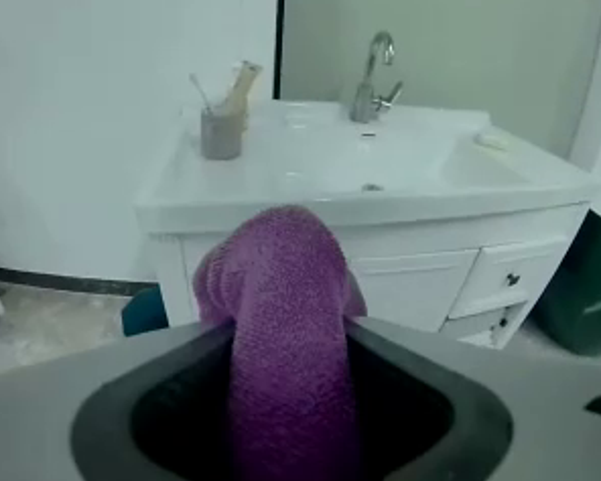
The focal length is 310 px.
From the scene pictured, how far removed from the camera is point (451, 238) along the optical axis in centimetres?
56.6

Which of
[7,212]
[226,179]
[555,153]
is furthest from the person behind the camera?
[555,153]

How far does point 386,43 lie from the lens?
612mm

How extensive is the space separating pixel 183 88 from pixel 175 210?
0.554m

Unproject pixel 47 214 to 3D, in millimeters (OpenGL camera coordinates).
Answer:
(-940, 54, -947)

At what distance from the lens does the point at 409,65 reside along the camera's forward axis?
924 millimetres

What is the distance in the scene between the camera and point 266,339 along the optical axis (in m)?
0.083

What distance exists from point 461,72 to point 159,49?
1.052 meters

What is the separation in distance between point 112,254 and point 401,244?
105.4 centimetres

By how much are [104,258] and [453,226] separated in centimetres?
119.5

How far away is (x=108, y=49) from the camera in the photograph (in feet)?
2.143

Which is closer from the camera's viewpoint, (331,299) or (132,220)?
(331,299)

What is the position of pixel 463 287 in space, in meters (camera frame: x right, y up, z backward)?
(0.371, -0.117, -0.673)

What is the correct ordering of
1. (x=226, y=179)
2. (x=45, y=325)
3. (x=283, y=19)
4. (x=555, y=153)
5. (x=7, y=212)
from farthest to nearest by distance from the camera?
(x=555, y=153) > (x=45, y=325) > (x=7, y=212) > (x=283, y=19) > (x=226, y=179)

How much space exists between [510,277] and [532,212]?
18.5 centimetres

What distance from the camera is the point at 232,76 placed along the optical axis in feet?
2.481

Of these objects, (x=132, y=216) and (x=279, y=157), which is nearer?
(x=279, y=157)

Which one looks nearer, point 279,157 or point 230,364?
point 230,364

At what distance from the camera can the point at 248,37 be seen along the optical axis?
698mm

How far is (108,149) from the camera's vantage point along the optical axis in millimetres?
834

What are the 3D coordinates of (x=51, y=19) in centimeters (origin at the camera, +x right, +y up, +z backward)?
(-71.7, 58.9, -56.3)

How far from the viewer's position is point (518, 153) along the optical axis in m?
0.732

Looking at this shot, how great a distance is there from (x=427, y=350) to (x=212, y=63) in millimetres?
871
